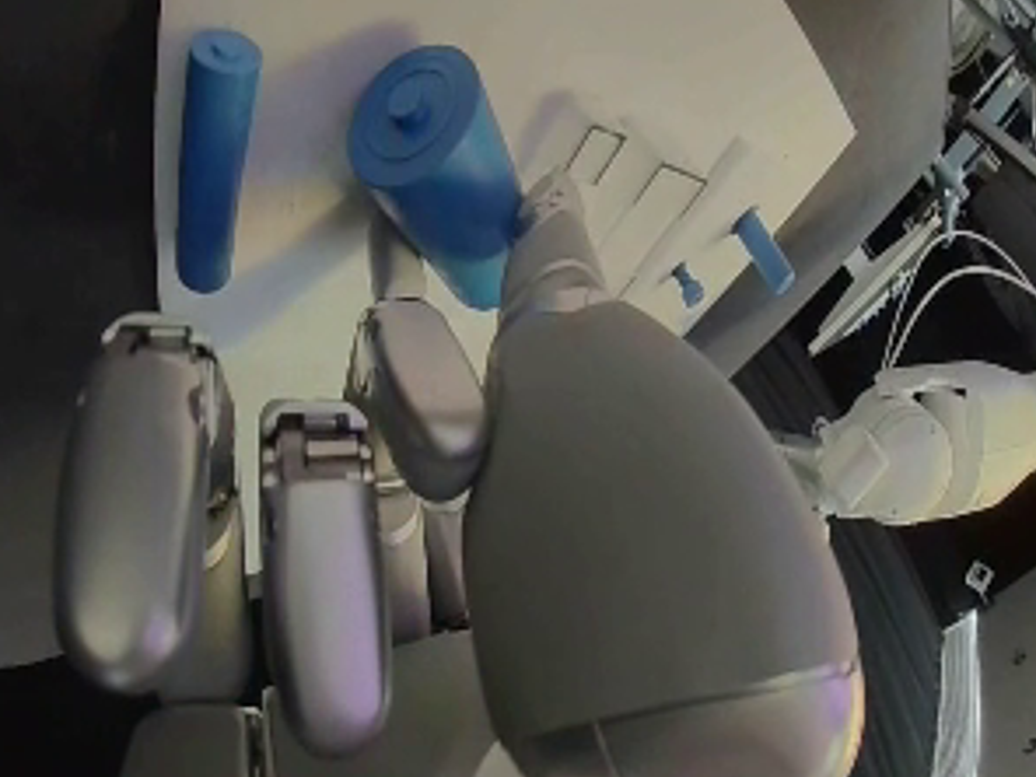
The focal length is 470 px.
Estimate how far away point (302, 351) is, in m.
0.161
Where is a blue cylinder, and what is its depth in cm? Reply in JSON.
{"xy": [446, 166], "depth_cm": 9.3}
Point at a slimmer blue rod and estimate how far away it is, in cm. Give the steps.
Pixel: (215, 152)
Edges: (190, 287), (228, 34)
Span in the image = sqrt((228 - 190)**2 + (287 - 34)**2) = 256 px
Physical span ~ 4.8 cm
Distance = focal length * physical span / span in the image = 470 * 4.8 / 256 = 8.8 cm
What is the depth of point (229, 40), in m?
0.076
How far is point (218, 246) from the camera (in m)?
0.096
